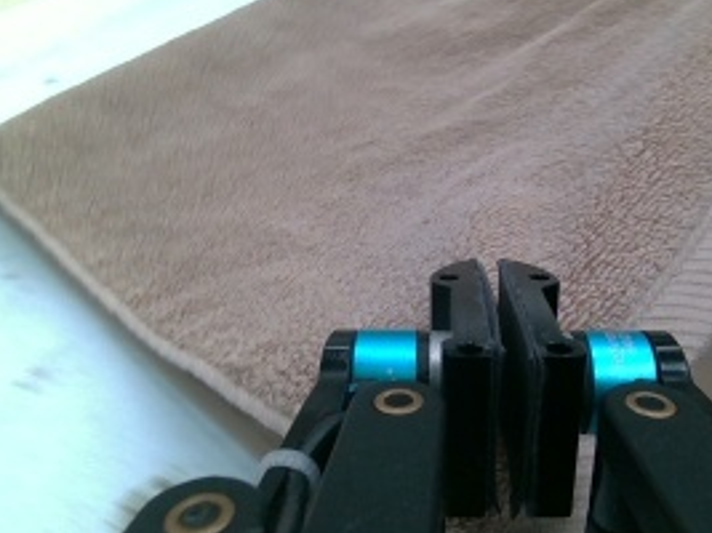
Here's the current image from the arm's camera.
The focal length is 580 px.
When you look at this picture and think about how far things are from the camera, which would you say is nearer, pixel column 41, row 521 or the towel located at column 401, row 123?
Pixel column 41, row 521
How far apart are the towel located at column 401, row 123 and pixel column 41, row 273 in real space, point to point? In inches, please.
7 inches
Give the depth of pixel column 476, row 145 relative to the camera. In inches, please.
10 inches
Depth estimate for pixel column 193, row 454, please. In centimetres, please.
20 centimetres
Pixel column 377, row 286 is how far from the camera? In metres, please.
0.21 metres
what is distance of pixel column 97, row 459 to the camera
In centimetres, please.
21 centimetres
